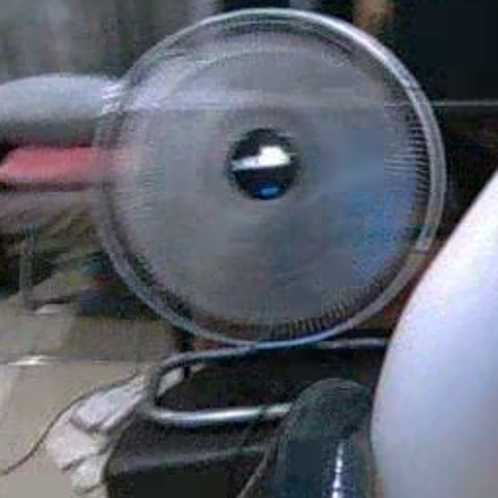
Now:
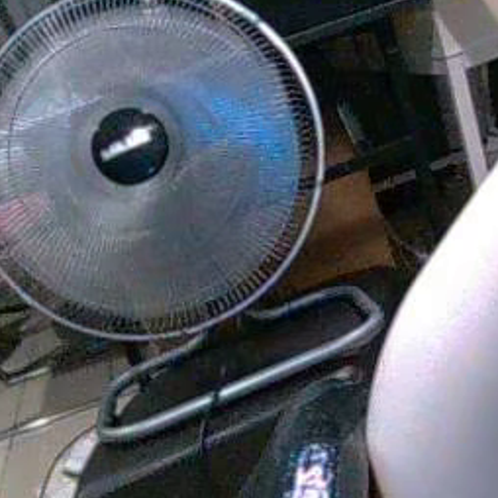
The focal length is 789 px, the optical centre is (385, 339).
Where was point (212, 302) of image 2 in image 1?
[292, 324]
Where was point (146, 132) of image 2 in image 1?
[279, 156]
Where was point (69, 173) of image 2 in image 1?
[198, 169]
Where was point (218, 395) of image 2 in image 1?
[266, 410]
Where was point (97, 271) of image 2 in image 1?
[192, 264]
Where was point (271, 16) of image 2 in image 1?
[414, 79]
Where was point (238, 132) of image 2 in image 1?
[363, 176]
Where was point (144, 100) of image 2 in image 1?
[286, 127]
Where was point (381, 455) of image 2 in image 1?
moved
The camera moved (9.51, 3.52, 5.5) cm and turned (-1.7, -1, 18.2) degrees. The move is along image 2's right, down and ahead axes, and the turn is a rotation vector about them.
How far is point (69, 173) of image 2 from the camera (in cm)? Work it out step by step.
Match in image 1: (198, 169)
Lens distortion: small
With the camera's turn undone = (198, 169) rotated by (1.7, 1, -18.2) degrees = (164, 211)
Disparity in x = 164 - 69 = 95 px
Pixels from centre = 164 - 385 = -221 px
Depth = (focal length × move right - pixels from centre × move ahead) / disparity = (789 × 9.51 - (-221) × 5.5) / 95 = (7503.39 - (-1215.5)) / 95 = 8718.89 / 95 = 91.8 cm
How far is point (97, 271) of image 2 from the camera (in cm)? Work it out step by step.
Match in image 1: (192, 264)
Lens distortion: small
With the camera's turn undone = (192, 264) rotated by (1.7, 1, -18.2) degrees = (189, 303)
Disparity in x = 189 - 97 = 92 px
Pixels from centre = 189 - 385 = -196 px
Depth = (focal length × move right - pixels from centre × move ahead) / disparity = (789 × 9.51 - (-196) × 5.5) / 92 = (7503.39 - (-1078)) / 92 = 8581.39 / 92 = 93.3 cm
